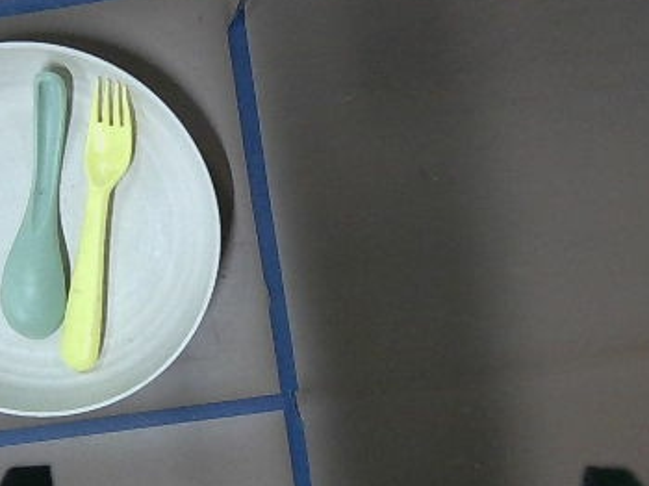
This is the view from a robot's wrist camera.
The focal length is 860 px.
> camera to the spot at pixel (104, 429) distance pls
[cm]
approx. 49.3 cm
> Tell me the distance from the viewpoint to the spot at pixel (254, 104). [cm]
approx. 45.4 cm
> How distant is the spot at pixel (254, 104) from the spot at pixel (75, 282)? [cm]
approx. 13.8 cm
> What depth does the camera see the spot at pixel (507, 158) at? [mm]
approx. 469 mm
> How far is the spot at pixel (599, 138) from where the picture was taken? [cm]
approx. 47.0 cm
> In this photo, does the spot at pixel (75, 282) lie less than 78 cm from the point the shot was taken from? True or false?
true
